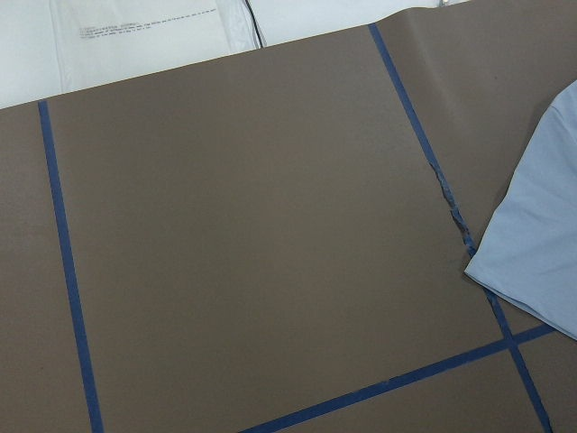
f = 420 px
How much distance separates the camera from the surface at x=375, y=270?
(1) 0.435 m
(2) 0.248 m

1

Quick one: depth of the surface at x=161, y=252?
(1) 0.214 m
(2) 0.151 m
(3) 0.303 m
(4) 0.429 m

4

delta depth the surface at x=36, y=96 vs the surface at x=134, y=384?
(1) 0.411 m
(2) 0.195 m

2

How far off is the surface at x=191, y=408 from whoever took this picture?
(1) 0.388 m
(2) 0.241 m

1

